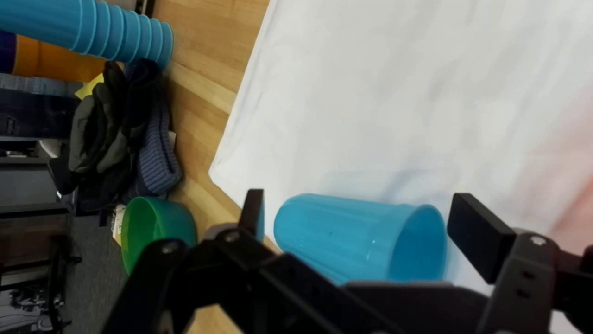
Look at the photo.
Is pixel (199, 201) nearer to the point the photo was taken from than the blue cup at pixel (342, 234)?
1: No
2: Yes

1

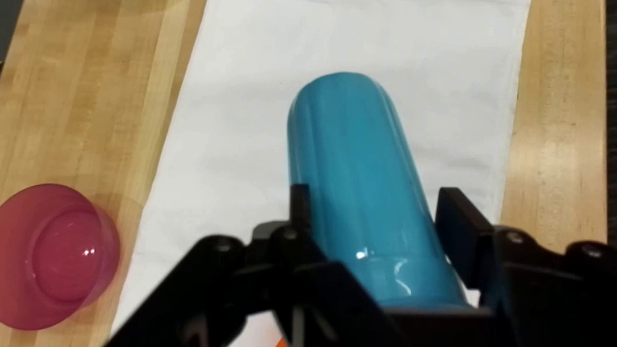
Is the blue cup at pixel (356, 156) nearer to the point the photo was taken from than pixel (24, 224)?
1: Yes
2: No

1

